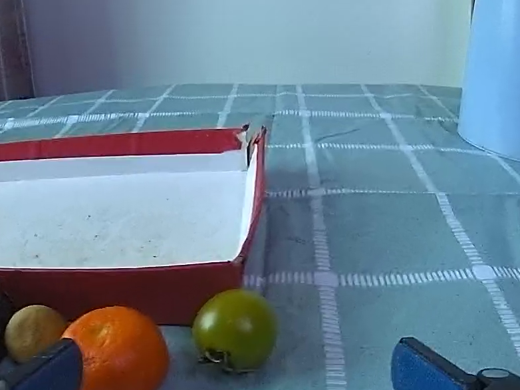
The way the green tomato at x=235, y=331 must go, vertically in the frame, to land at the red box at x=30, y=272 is up.
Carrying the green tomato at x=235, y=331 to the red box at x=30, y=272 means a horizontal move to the left in the frame.
